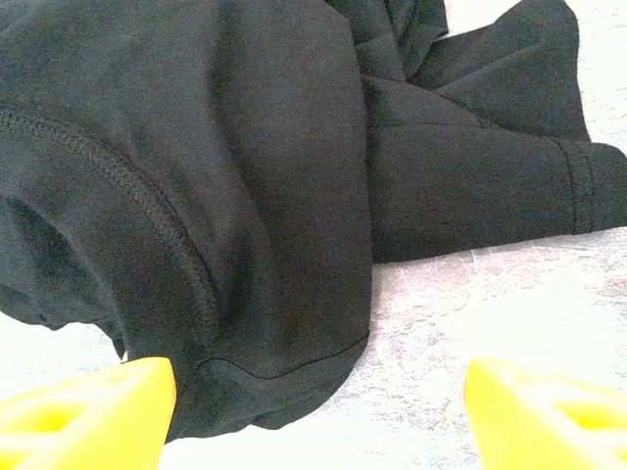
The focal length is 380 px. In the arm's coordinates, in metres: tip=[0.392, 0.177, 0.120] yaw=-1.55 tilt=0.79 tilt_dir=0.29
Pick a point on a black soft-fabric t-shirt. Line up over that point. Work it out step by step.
Black soft-fabric t-shirt: pixel (246, 147)
Spot straight below the gripper: (373, 362)
Gap right in the picture ≈ -0.033 m
Gap up in the picture ≈ 0.079 m
Picture right, in the arm's axes = (cos(yaw), sin(yaw)) = (cos(-1.55), sin(-1.55)) = (0.021, -1.000)
Picture up, in the arm's axes = (-sin(yaw), cos(yaw)) = (1.000, 0.021)
Move = gap right × picture right + gap up × picture up = -0.033 × (0.021, -1.000) + 0.079 × (1.000, 0.021) = (0.078, 0.035) m
Target = tip + move = (0.392, 0.177) + (0.078, 0.035) = (0.470, 0.212) m
Length of the move = √(0.078² + 0.035²) = 0.085 m
Lined up before moving (within 0.02 m)? 0.085 ≥ 0.02, so no
